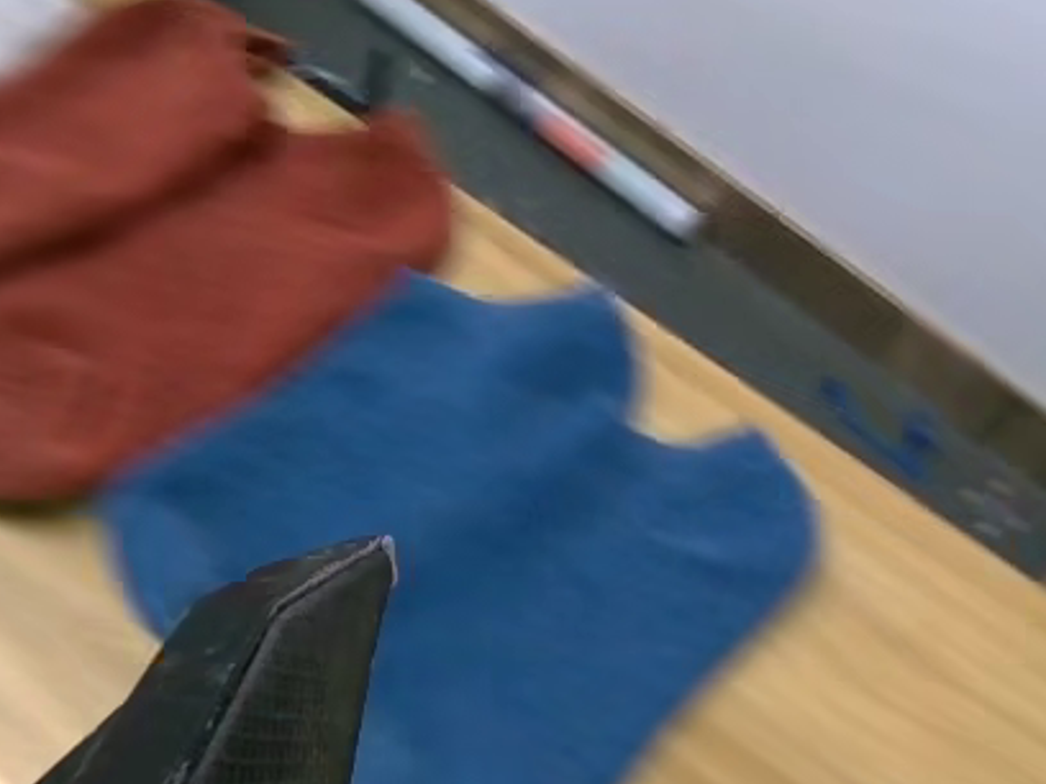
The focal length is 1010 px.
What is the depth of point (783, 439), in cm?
33.3
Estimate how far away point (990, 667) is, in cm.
30.3
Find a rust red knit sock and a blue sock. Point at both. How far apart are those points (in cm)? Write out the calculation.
Rust red knit sock: at (73, 362), depth ≈ 27.6 cm
Blue sock: at (590, 562), depth ≈ 28.8 cm
Difference across the image ≈ 15.3 cm
Depth difference = 28.8 − 27.6 = 1.2 cm
Distance = √(difference across the image² + depth difference²) = √(15.3² + 1.2²) = 15.3 cm
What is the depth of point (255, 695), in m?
0.070
